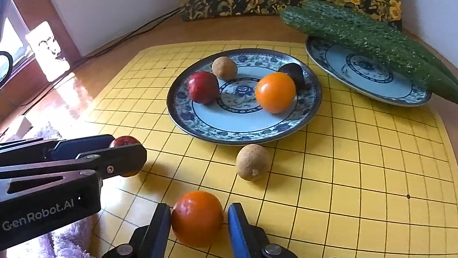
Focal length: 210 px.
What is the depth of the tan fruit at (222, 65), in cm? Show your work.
Physical span ≈ 2.8 cm
Endpoints: (216, 58), (234, 79)
Apparent span = √((234 - 216)² + (79 - 58)²) = 28 px
Distance = focal length × physical span / apparent span = 210 × 2.8 / 28 = 21.0 cm
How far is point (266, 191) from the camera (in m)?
0.141
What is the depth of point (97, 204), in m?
0.088
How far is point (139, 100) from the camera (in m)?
0.246
